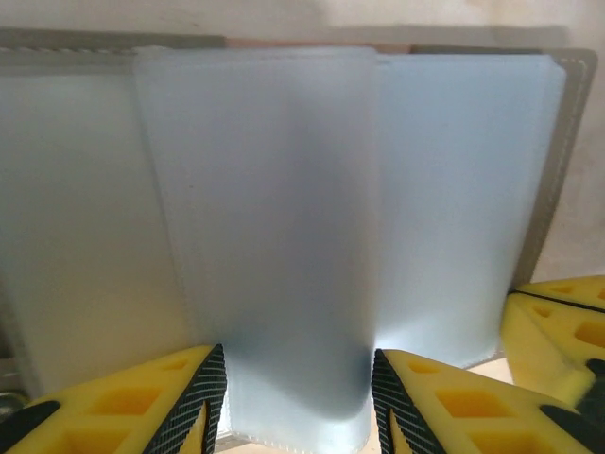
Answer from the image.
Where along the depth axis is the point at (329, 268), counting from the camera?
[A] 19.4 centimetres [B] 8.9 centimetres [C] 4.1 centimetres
[B] 8.9 centimetres
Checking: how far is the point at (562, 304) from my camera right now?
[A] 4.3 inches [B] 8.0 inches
[A] 4.3 inches
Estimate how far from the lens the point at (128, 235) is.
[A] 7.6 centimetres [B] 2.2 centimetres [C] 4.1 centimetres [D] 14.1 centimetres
[A] 7.6 centimetres
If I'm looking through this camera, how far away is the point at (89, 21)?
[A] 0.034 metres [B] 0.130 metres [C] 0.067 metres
[C] 0.067 metres
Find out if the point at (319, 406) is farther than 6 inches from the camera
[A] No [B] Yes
[A] No
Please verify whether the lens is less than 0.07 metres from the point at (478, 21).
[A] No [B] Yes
[A] No
